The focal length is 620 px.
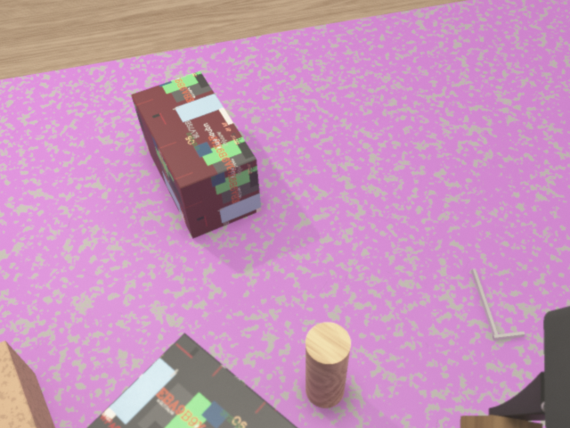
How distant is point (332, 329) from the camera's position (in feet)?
1.342

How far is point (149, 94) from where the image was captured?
1.851 ft

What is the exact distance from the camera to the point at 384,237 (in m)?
0.551

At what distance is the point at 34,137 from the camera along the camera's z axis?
0.636 meters

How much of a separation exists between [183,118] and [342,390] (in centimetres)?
26.7

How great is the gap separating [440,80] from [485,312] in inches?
11.05

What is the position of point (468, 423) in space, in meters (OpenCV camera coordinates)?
(0.094, 0.108, 0.316)

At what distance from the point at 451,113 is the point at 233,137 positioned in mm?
245

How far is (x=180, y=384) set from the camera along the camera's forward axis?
25.4 centimetres

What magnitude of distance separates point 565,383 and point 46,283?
16.63 inches

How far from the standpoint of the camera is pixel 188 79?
57.5 centimetres

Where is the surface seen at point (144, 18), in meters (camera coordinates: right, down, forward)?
(-0.390, -0.542, 1.742)

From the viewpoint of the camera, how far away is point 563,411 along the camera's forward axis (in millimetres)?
255

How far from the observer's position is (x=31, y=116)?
655 mm

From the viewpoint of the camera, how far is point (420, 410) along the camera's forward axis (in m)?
0.457

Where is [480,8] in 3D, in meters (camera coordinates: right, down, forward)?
(0.232, -0.244, 0.746)

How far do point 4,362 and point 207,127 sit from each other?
24.5 cm
